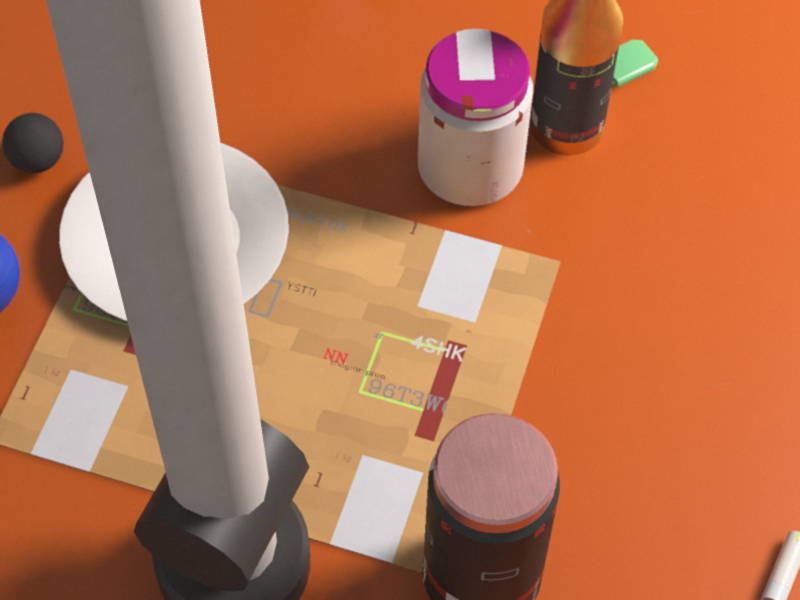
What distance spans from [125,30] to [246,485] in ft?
1.266

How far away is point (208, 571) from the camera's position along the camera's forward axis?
1021mm

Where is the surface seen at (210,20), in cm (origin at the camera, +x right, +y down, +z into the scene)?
(-14.3, -21.1, 134.8)

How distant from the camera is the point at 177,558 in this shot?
1.026 meters

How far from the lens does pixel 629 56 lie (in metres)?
1.323

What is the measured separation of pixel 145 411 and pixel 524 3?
44.0 centimetres

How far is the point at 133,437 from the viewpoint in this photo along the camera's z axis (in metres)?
1.162

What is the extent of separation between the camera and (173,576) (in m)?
1.074

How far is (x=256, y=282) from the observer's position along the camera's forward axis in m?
1.207

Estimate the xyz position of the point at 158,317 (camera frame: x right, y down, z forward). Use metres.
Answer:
(-0.109, 0.008, 0.808)

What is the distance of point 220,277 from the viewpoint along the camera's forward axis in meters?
0.801

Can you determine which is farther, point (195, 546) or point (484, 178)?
point (484, 178)

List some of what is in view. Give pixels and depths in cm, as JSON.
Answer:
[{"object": "ball", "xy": [32, 143], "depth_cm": 123.9}]

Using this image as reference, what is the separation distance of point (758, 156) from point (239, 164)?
373 millimetres

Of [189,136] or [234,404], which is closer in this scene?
[189,136]

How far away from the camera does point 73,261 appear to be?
121.4 cm

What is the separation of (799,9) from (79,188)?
559mm

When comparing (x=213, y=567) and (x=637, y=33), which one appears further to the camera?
(x=637, y=33)
